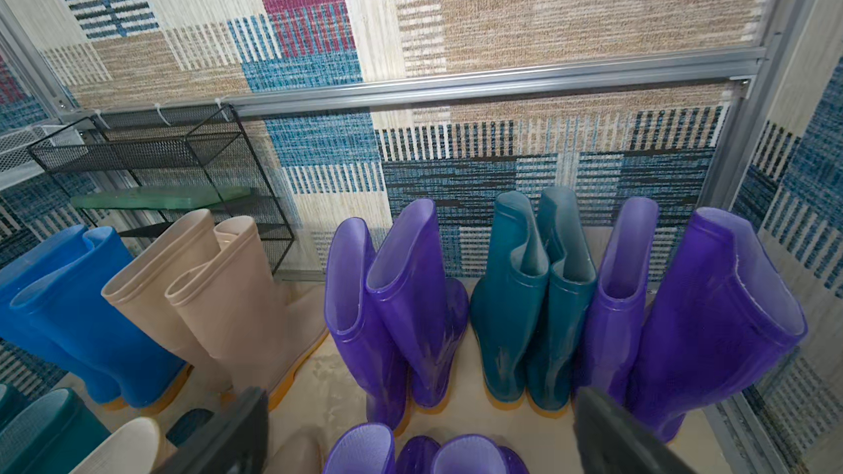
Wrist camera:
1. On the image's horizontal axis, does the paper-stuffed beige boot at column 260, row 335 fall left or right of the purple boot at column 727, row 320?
Left
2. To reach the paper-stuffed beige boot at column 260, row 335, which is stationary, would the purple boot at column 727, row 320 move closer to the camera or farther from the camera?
Farther
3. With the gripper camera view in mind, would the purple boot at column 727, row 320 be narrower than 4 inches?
No
